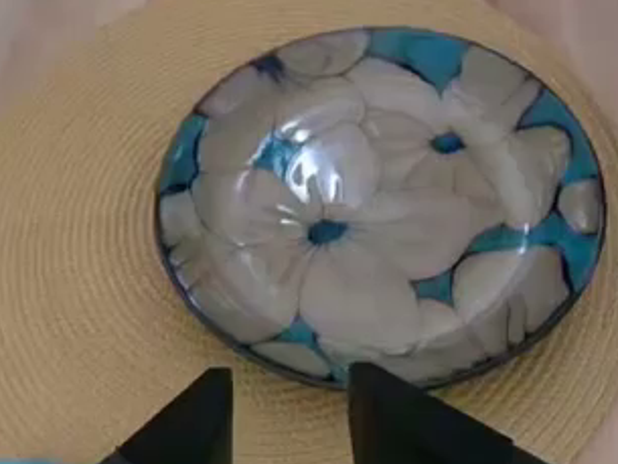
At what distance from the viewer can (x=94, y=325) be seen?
1.066 ft

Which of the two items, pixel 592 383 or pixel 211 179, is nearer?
pixel 592 383

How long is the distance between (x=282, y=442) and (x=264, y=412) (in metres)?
0.016

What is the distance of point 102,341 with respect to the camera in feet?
1.050

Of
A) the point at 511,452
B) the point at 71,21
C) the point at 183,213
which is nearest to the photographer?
the point at 511,452

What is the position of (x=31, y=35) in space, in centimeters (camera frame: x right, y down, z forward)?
(-19.4, -13.7, 44.8)

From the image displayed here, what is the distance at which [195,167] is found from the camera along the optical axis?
0.349 m

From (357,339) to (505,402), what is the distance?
0.230 ft

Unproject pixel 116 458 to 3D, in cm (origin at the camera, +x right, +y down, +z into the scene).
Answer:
(-2.1, 2.5, 6.8)

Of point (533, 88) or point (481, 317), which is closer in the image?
point (481, 317)

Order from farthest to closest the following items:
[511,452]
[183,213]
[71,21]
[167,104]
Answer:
[71,21]
[167,104]
[183,213]
[511,452]

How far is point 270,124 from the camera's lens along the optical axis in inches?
14.62

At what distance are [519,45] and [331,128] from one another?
12.8 centimetres

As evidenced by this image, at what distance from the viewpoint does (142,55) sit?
42.6cm

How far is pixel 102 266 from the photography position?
344 millimetres

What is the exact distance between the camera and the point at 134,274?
339 mm

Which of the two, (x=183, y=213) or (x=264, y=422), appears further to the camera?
(x=183, y=213)

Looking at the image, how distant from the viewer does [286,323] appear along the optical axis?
307 millimetres

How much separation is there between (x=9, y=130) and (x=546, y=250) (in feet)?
1.042

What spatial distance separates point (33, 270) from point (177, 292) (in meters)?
0.099

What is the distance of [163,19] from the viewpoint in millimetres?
444

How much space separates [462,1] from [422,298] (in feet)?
0.708

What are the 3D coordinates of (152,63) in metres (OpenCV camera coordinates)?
(-0.101, -0.108, 0.422)
